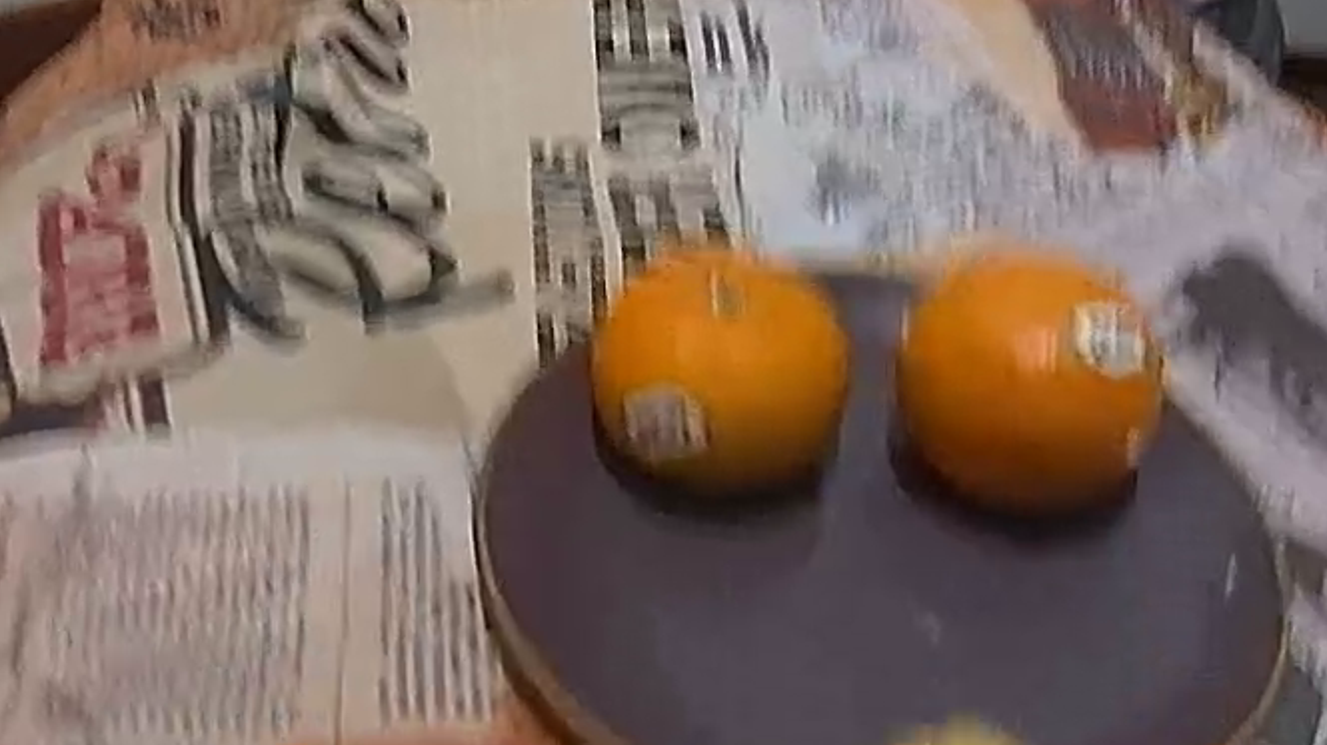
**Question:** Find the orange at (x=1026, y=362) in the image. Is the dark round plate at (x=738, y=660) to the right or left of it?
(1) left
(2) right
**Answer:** (1) left

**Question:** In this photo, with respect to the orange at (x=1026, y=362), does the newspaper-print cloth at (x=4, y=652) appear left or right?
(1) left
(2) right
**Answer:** (1) left

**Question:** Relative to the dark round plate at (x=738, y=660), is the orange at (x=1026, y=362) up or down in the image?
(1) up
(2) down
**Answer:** (1) up

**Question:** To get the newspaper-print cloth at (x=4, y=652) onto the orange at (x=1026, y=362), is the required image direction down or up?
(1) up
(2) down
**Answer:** (1) up

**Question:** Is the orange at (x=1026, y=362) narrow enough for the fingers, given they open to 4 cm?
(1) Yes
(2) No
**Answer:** (2) No

